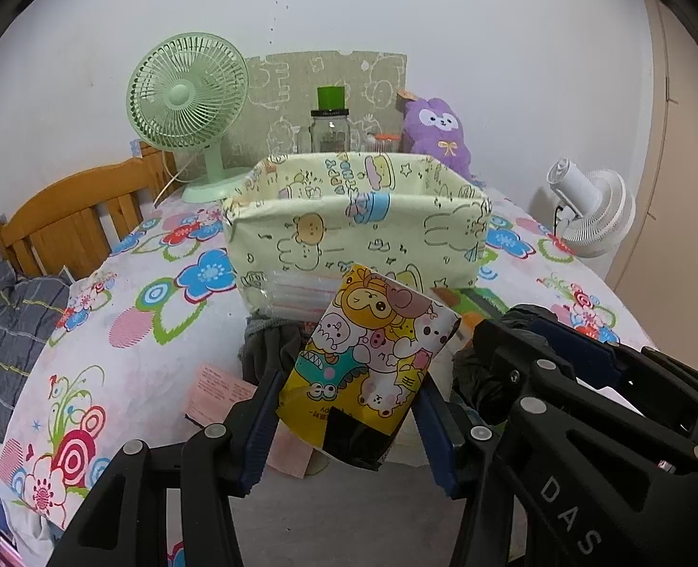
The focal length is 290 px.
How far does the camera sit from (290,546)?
99 millimetres

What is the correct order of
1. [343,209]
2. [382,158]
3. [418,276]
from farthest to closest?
[382,158] → [418,276] → [343,209]

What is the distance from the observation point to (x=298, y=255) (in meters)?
0.20

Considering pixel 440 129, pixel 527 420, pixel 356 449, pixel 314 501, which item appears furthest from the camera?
pixel 440 129

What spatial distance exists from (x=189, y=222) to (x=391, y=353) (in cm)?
42.6

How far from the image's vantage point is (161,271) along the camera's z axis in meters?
0.30

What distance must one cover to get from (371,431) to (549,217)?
1.01m

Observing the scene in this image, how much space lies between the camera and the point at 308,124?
1.939 ft

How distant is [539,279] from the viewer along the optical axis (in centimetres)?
27.9

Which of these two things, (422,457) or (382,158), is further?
(382,158)

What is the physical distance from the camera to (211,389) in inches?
6.18

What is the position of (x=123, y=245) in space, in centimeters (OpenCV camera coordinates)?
(-36.4, -6.8, 36.6)

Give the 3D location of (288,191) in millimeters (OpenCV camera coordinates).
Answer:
(-68, -106, 317)

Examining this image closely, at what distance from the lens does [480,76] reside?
0.54 metres

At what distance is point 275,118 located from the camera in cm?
57.2

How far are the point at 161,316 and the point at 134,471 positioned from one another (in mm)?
226

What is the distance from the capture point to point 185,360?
196mm

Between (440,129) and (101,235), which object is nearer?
(440,129)

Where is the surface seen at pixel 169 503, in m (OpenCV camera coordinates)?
(-0.104, 0.125, 0.107)

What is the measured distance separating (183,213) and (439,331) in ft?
1.60

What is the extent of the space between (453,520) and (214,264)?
32.2cm

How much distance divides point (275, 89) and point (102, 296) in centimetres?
53.9

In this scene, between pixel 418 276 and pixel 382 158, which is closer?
pixel 418 276
